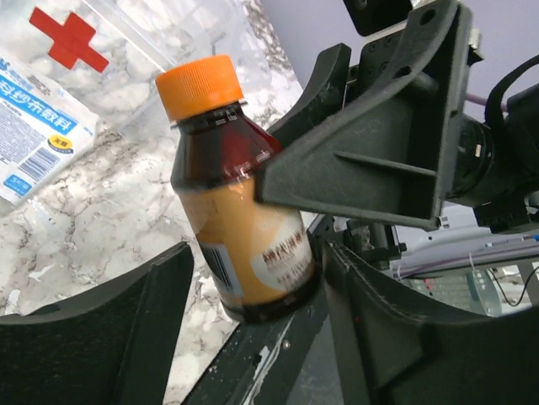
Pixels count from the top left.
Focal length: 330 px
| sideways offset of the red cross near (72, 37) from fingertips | left 15 cm |
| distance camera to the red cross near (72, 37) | 26 cm |
